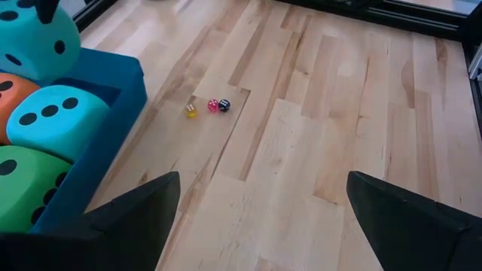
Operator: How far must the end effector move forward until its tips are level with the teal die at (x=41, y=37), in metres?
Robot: I'd say 0.202 metres.
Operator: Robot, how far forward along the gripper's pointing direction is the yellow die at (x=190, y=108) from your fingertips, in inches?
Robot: Around 10.7 inches to go.
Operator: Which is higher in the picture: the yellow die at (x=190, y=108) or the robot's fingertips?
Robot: In the picture, the yellow die at (x=190, y=108) appears higher than the robot's fingertips.
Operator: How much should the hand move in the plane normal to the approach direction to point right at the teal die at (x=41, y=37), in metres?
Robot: It's 0.243 metres left and 0.069 metres up in the gripper's frame.
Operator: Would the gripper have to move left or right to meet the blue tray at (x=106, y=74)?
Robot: Confirmed: left.
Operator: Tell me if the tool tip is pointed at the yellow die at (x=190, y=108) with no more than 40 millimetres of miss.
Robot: No
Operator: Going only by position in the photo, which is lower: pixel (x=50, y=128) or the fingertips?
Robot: In the photo, the fingertips appear lower than pixel (x=50, y=128).
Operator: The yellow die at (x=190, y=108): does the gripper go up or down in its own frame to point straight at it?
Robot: The gripper should go down.
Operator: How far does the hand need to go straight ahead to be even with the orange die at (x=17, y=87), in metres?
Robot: The orange die at (x=17, y=87) is 0.194 metres ahead.
